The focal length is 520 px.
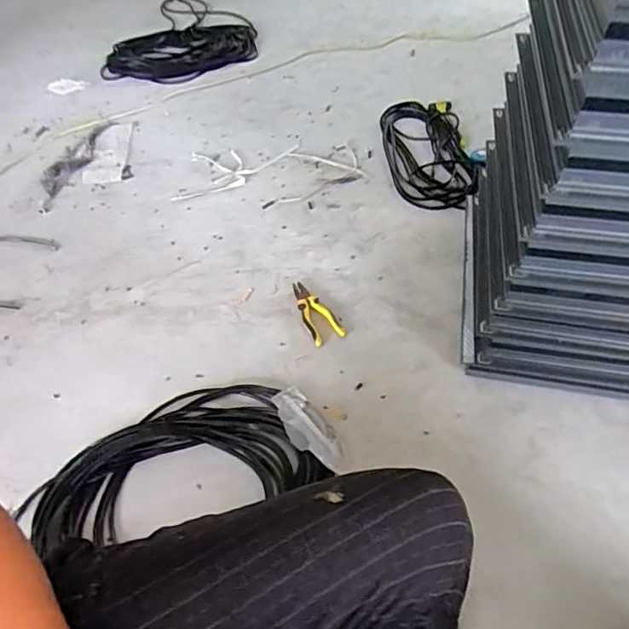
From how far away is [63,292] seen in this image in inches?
48.00

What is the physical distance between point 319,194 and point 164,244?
449 mm

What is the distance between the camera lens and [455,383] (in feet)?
3.450

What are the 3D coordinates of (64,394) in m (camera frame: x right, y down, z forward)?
(-0.507, 0.162, 1.050)

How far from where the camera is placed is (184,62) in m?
1.786

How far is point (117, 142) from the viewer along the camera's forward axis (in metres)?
1.560

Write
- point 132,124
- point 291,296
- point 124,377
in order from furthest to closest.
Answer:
point 132,124 → point 291,296 → point 124,377

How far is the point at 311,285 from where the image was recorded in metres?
1.242

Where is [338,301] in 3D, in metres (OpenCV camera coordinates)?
(0.057, -0.031, 1.212)

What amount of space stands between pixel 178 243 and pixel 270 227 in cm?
24.0

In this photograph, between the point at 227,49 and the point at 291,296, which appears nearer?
the point at 291,296

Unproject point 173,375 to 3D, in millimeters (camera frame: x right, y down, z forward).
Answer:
(-295, 128, 1083)

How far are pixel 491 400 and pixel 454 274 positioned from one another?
0.368 meters

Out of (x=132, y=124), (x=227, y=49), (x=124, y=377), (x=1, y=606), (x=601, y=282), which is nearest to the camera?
(x=1, y=606)

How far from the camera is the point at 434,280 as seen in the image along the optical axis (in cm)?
126.5

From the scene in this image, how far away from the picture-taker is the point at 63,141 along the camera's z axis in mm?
1509

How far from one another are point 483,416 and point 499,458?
84 mm

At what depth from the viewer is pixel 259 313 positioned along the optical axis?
1191mm

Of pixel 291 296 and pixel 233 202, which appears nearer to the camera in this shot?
pixel 291 296

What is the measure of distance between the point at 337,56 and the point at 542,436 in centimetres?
156.9

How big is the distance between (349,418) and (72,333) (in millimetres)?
630

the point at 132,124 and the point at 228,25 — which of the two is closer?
the point at 132,124

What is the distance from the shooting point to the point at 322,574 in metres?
0.366
